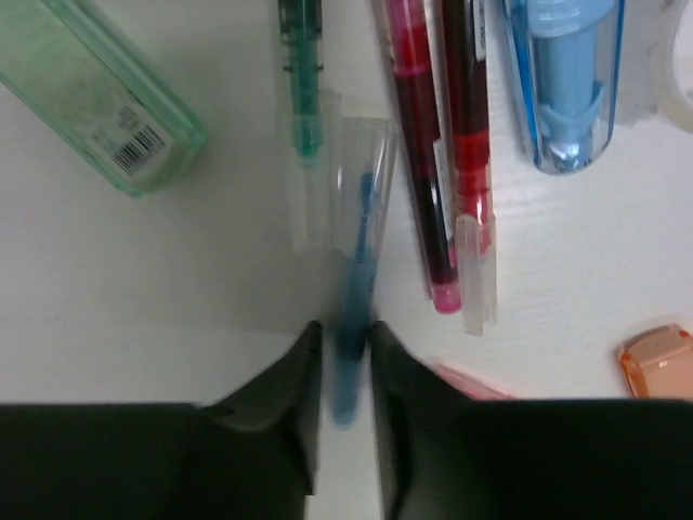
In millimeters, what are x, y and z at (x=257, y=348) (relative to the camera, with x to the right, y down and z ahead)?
(-34, 30, 151)

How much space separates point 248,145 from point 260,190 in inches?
0.50

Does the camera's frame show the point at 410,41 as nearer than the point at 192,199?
Yes

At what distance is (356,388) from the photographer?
15.9cm

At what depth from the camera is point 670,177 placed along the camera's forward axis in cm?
12.6

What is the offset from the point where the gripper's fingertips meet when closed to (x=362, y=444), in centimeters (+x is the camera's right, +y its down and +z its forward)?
(0.6, 5.6, 3.7)

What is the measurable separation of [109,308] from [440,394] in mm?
112

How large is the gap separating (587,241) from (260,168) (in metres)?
0.104

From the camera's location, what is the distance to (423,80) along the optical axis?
0.100m

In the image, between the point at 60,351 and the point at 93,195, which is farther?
the point at 60,351

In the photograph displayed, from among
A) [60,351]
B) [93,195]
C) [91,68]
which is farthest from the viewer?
[60,351]

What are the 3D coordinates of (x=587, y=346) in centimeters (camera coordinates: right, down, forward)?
(9.0, 3.2, 16.2)

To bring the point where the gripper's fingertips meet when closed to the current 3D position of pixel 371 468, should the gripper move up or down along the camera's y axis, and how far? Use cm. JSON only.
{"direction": "down", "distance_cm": 7.1}

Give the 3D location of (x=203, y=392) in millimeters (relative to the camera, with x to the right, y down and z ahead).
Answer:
(-57, 49, 162)

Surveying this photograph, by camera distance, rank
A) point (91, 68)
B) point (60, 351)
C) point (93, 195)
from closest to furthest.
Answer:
point (91, 68), point (93, 195), point (60, 351)

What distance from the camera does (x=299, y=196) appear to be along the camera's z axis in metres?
0.121

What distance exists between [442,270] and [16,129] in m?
0.120

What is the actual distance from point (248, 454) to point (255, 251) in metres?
0.076

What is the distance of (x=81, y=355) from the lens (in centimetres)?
14.9

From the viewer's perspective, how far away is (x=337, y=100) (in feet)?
0.340

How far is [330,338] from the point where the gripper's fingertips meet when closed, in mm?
6

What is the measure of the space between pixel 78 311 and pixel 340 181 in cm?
9.7

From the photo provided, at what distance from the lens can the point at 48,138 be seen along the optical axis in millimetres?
108

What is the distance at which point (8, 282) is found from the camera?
130 mm

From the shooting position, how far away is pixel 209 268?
5.21 inches

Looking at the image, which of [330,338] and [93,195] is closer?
[93,195]

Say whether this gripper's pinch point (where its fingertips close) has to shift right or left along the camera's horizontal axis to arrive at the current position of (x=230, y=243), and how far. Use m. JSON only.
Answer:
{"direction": "left", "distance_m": 0.035}
